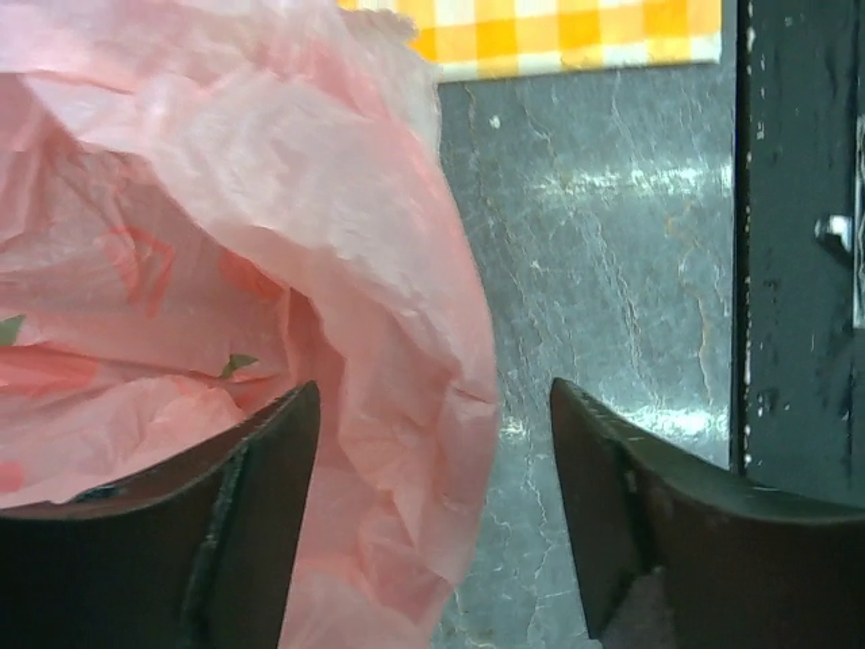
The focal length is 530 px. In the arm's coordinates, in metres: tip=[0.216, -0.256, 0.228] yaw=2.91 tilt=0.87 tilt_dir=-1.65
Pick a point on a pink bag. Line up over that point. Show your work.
Pink bag: pixel (230, 222)
Spot straight below the gripper: (497, 345)
Gap right in the picture ≈ -0.045 m
Gap up in the picture ≈ 0.045 m
Picture right, in the arm's axes = (cos(yaw), sin(yaw)) = (cos(2.91), sin(2.91)) = (-0.973, 0.230)
Picture up, in the arm's axes = (-sin(yaw), cos(yaw)) = (-0.230, -0.973)
Move = gap right × picture right + gap up × picture up = -0.045 × (-0.973, 0.230) + 0.045 × (-0.230, -0.973) = (0.033, -0.054) m
Goal = tip + move = (0.216, -0.256) + (0.033, -0.054) = (0.249, -0.310) m
Length of the move = √(0.033² + (-0.054)²) = 0.063 m
Lined up already (within 0.02 m)? 0.063 ≥ 0.02, so no
